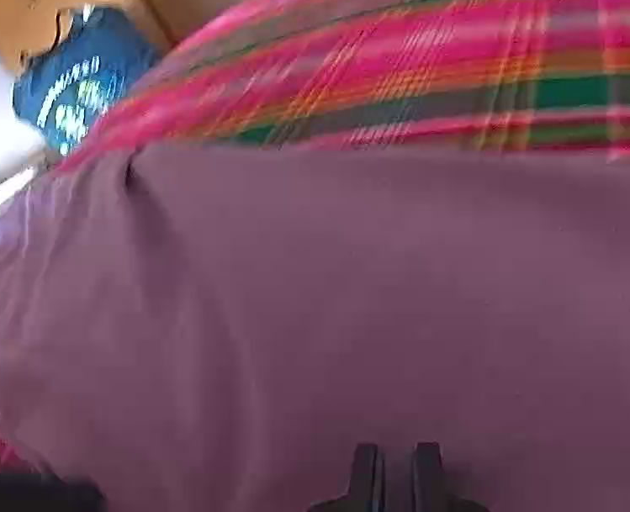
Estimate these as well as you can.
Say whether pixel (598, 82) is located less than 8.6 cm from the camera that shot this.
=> No
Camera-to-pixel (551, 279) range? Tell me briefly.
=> I'd say 14 cm.
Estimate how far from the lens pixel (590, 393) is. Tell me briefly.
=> The camera is 11 cm from pixel (590, 393).
